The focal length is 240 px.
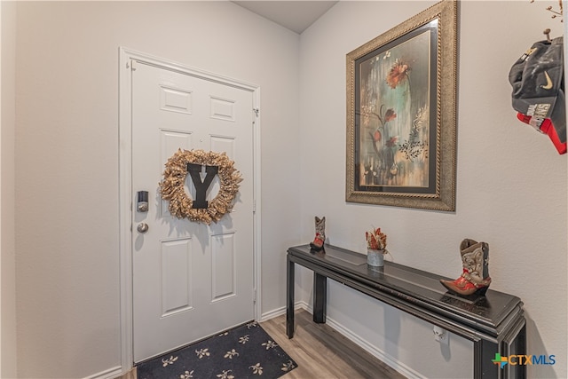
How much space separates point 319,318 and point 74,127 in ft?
7.77

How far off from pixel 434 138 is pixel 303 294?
6.20 feet

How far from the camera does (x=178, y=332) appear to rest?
1.85 meters

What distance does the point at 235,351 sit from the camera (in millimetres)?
1819

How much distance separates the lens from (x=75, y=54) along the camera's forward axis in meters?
1.47

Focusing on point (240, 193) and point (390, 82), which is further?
point (240, 193)

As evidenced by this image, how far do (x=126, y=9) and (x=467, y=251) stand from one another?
254cm

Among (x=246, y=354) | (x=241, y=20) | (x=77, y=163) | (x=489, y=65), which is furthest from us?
(x=241, y=20)

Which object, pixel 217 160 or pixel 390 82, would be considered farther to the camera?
pixel 217 160

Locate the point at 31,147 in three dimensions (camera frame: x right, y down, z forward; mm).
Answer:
(-1441, -238, 1357)

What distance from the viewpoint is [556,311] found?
1056mm

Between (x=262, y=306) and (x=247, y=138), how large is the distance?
1583mm

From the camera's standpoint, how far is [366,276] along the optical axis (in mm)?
1425

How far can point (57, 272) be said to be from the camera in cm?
144

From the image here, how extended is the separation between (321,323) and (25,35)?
114 inches

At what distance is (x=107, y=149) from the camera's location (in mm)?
1574

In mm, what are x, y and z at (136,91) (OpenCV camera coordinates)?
(-1034, -683, 1664)

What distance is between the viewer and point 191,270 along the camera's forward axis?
1903mm

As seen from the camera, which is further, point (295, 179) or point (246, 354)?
point (295, 179)

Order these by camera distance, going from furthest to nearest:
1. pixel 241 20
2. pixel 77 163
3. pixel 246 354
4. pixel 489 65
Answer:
pixel 241 20
pixel 246 354
pixel 77 163
pixel 489 65

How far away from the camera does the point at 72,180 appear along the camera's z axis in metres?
1.47

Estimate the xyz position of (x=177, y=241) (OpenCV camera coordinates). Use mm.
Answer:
(-824, 407, 1849)

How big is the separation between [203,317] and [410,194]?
1847 millimetres
